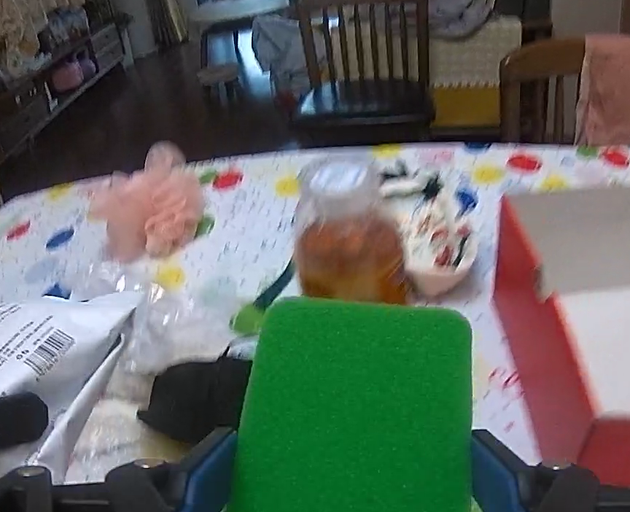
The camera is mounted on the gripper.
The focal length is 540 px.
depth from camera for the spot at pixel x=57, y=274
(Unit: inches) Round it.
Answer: 24 inches
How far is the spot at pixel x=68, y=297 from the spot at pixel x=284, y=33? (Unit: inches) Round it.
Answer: 88 inches
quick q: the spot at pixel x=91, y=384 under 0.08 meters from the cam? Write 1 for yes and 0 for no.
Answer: 0
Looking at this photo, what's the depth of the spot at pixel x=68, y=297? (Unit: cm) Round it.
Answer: 56 centimeters
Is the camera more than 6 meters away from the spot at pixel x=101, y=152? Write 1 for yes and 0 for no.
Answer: 0
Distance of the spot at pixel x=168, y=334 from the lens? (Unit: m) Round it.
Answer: 0.45 meters
